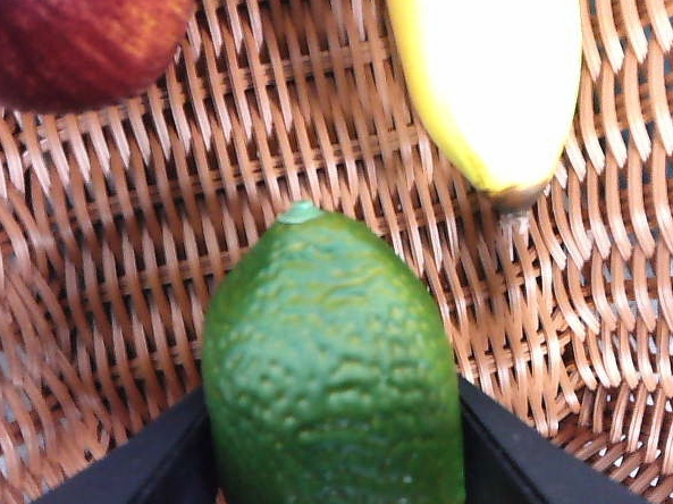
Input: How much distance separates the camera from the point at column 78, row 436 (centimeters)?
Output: 13.9
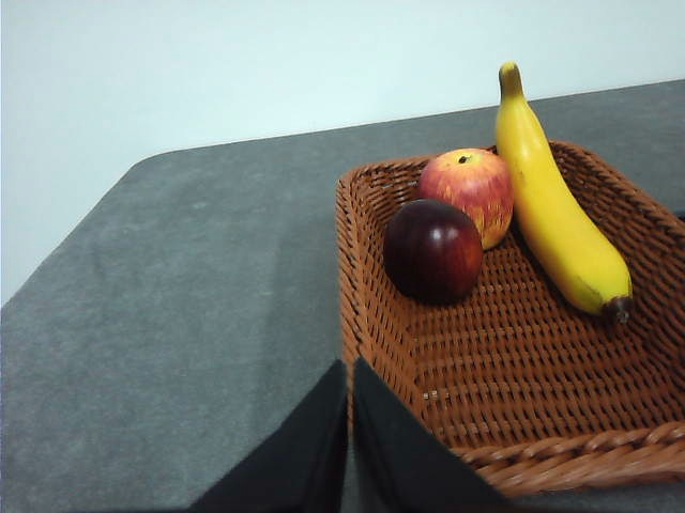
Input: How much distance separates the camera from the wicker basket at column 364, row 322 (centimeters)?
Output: 23.5
